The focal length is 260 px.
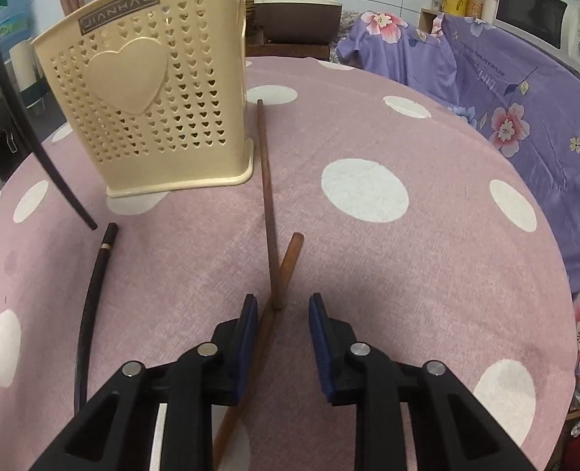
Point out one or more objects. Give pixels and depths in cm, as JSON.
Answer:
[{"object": "utensil holder", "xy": [147, 95], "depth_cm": 11.6}, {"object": "tablecloth", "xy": [407, 260], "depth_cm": 14.7}]

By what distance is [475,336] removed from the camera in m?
0.114

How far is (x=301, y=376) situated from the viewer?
10.8 cm

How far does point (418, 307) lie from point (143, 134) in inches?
8.01

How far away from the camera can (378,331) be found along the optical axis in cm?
12.1

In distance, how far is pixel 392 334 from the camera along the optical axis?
0.392 ft

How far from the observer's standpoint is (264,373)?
10.8 cm

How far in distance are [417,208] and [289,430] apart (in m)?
0.167

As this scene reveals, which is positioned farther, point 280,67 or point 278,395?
point 280,67

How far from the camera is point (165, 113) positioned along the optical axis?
13.1 cm

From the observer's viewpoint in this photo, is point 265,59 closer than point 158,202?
No

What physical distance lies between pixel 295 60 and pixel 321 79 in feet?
0.397

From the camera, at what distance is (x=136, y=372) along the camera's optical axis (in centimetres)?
6.0

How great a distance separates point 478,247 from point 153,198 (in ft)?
0.830

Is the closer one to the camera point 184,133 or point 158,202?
point 184,133

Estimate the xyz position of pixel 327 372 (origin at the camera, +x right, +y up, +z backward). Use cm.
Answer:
(1.2, -4.4, -7.2)

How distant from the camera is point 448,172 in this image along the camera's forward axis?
0.671 ft

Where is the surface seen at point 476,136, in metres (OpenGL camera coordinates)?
(0.258, 0.136, -0.260)
